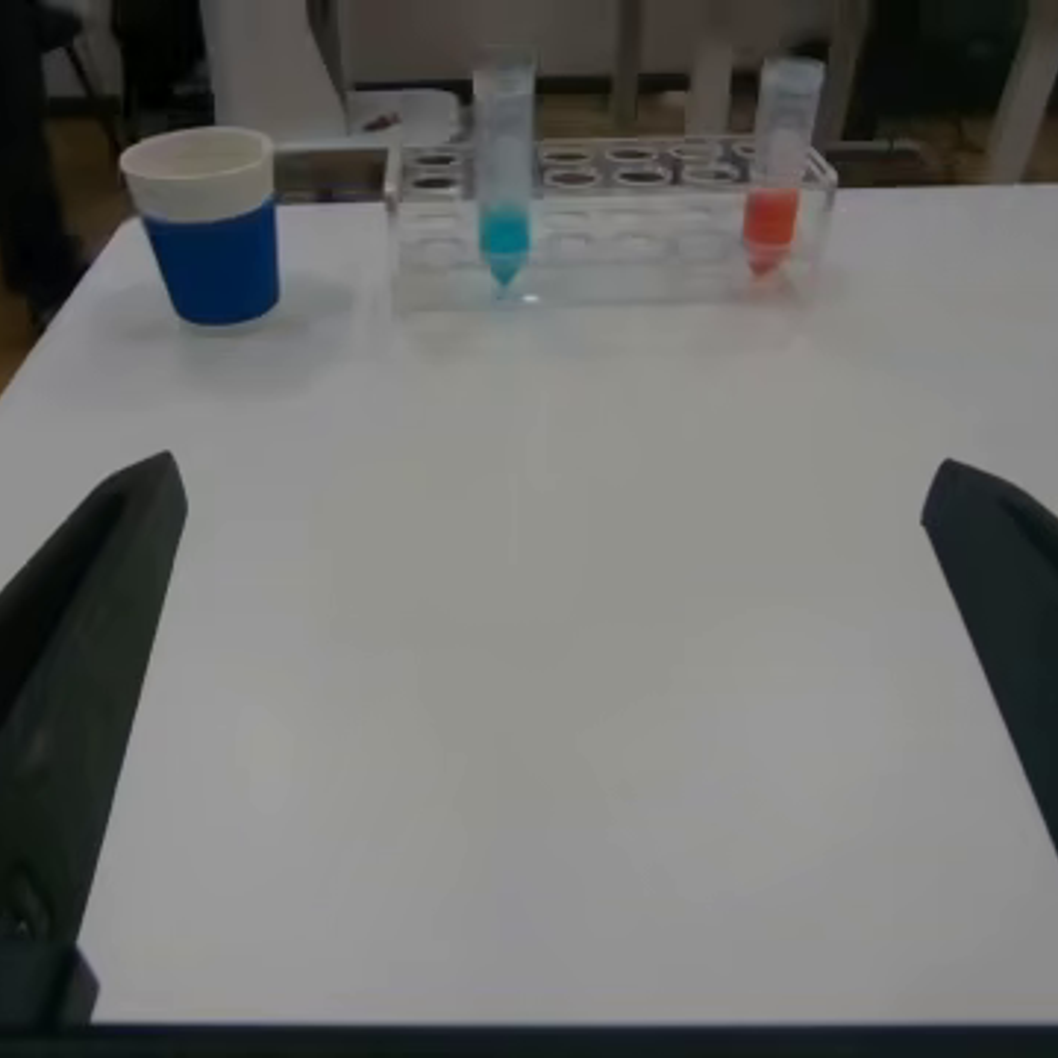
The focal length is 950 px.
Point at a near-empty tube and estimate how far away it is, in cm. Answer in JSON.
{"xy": [794, 74], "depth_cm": 47.3}
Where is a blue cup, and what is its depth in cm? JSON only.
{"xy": [192, 224], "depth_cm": 48.0}
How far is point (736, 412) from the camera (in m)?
0.457
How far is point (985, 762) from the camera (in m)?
0.303
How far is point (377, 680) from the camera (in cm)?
33.7
